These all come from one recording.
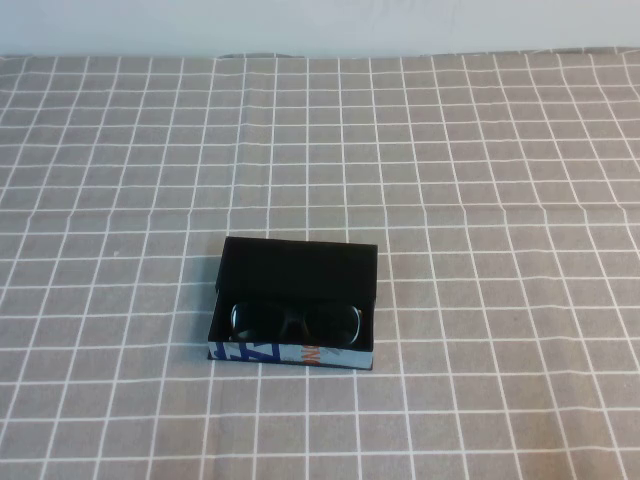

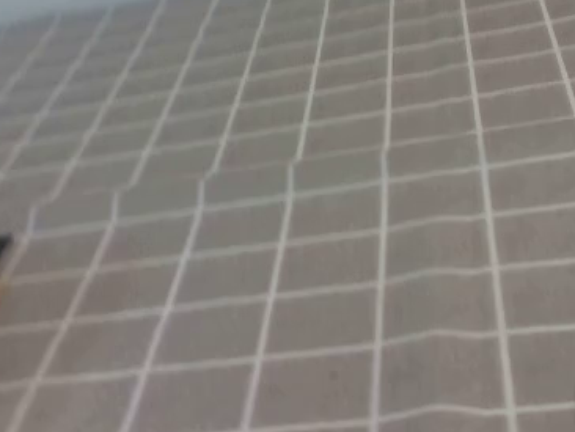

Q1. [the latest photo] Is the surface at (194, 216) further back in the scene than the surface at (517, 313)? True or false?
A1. True

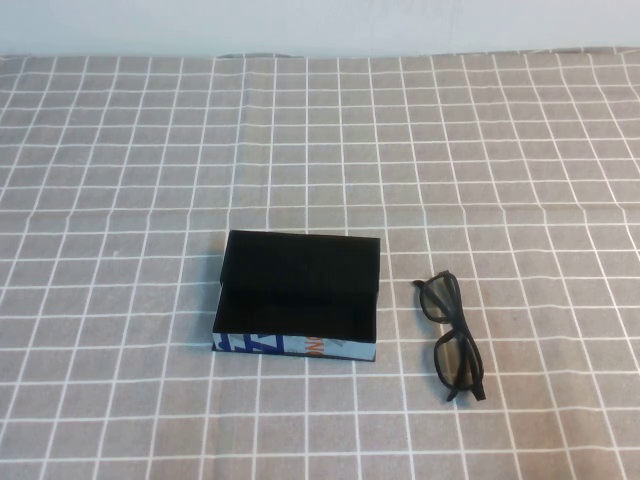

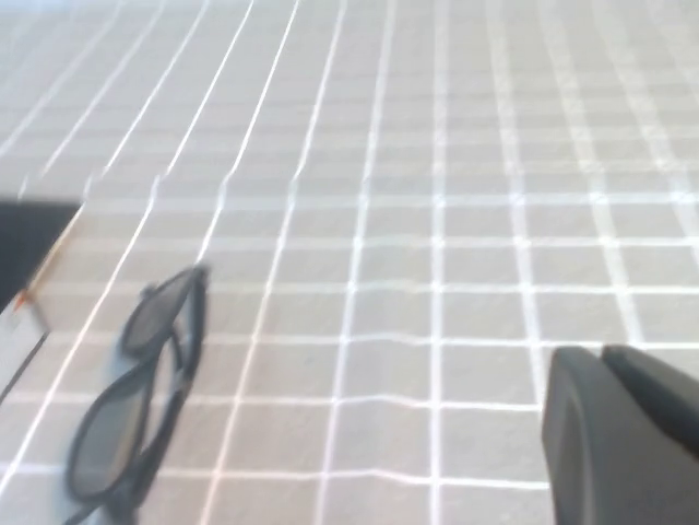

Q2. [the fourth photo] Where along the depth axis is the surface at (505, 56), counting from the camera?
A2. 61 centimeters

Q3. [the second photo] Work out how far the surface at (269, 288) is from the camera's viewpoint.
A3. 43 centimeters

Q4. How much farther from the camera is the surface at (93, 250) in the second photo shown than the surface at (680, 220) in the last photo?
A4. 8 centimeters

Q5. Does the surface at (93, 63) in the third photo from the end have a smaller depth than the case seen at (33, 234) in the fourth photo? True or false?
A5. False

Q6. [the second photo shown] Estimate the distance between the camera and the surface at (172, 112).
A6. 62 centimeters

